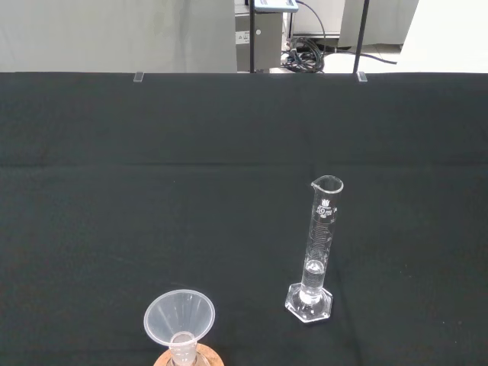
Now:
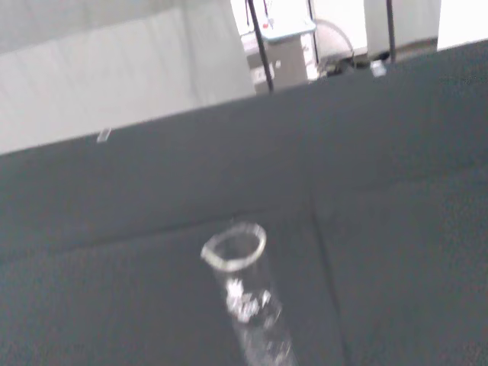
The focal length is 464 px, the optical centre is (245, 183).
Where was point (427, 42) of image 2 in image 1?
[391, 46]
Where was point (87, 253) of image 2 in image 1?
[147, 169]
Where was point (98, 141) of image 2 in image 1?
[134, 81]
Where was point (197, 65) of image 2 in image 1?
[189, 16]
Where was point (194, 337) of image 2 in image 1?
[236, 236]
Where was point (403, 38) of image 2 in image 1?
[370, 37]
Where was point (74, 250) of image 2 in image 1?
[136, 165]
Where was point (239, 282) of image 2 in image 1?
[329, 200]
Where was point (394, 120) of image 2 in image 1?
[372, 120]
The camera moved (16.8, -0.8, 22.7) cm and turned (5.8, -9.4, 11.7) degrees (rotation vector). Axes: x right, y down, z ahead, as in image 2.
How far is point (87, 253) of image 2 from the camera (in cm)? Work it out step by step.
In image 1: (147, 169)
Lens distortion: small
Corrected for the turn = (147, 169) rotated by (-5.8, 9.4, -11.7) degrees = (228, 228)
Parallax in x = 228 - 87 = 141 px
Pixels from centre = 228 - 245 = -17 px
Depth = (focal length * move right - pixels from centre * move ahead) / parallax = (464 * 16.8 - (-17) * 22.7) / 141 = (7795.2 - (-385.9)) / 141 = 8181.1 / 141 = 58.0 cm
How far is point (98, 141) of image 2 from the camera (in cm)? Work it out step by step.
In image 1: (134, 81)
Lens distortion: small
Corrected for the turn = (134, 81) rotated by (-5.8, 9.4, -11.7) degrees = (200, 147)
Parallax in x = 200 - 98 = 102 px
Pixels from centre = 200 - 245 = -45 px
Depth = (focal length * move right - pixels from centre * move ahead) / parallax = (464 * 16.8 - (-45) * 22.7) / 102 = (7795.2 - (-1021.5)) / 102 = 8816.7 / 102 = 86.4 cm
